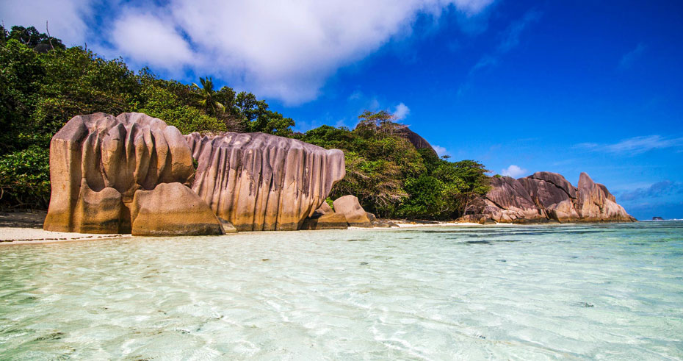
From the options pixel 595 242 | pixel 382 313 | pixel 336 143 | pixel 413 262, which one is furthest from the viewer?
pixel 336 143

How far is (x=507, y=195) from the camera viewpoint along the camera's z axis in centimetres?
2795

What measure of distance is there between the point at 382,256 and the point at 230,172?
7627 millimetres

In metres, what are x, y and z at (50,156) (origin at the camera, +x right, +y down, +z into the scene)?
(-6.44, -0.52, 7.25)

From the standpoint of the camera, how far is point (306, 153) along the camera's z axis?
12281mm

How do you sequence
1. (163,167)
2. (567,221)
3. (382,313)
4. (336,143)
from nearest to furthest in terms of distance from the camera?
(382,313), (163,167), (336,143), (567,221)

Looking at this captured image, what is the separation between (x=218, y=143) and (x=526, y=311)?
10.9 m

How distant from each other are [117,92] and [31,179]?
7.57 m

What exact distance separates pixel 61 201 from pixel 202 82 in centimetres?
1895

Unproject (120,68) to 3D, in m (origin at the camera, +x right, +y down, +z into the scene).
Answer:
(-10.42, -5.29, 15.42)

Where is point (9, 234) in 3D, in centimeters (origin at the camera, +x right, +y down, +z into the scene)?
(-676, 109, 667)

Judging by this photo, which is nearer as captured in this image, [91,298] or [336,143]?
[91,298]

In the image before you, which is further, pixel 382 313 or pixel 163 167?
pixel 163 167

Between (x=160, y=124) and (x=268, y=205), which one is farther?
(x=268, y=205)

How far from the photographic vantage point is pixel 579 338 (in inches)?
65.3

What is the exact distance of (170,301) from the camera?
2291 mm

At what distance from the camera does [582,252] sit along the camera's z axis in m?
5.03

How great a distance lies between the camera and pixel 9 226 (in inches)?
324

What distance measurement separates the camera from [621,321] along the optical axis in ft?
6.24

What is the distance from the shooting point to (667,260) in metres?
4.11

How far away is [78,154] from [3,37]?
1690 cm

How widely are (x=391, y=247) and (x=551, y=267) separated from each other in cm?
276

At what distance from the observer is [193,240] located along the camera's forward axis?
6.61 meters
